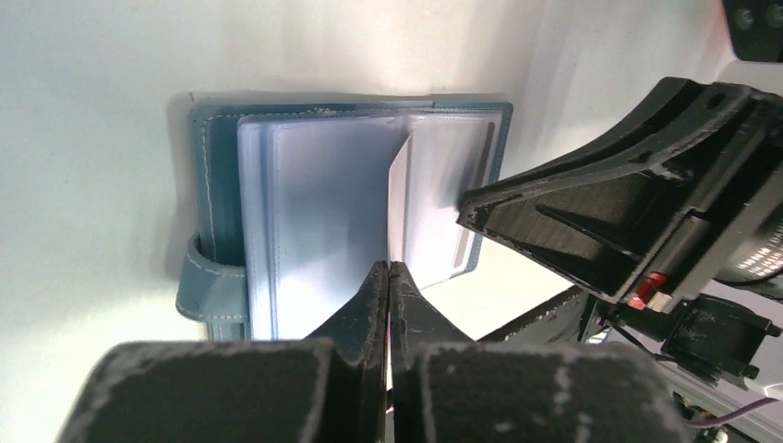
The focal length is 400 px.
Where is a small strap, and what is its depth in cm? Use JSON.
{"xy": [213, 281], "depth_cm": 12.8}
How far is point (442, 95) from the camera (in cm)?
18.2
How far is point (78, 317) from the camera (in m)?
0.118
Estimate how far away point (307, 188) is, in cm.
14.3
